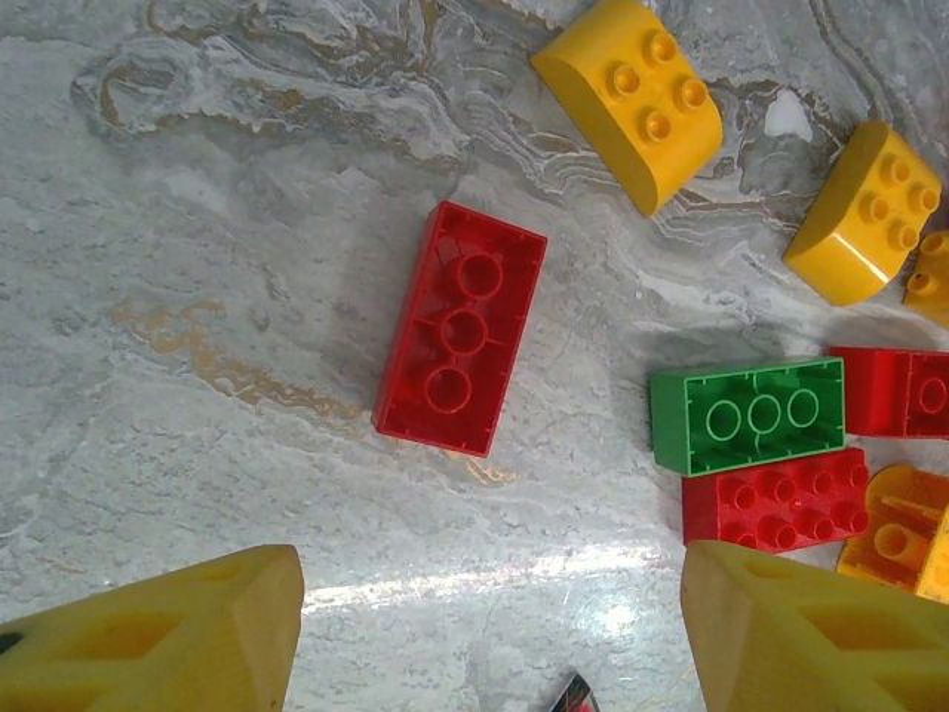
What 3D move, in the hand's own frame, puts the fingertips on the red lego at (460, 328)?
0.8 centimetres left, 0.9 centimetres up, 8.0 centimetres forward.
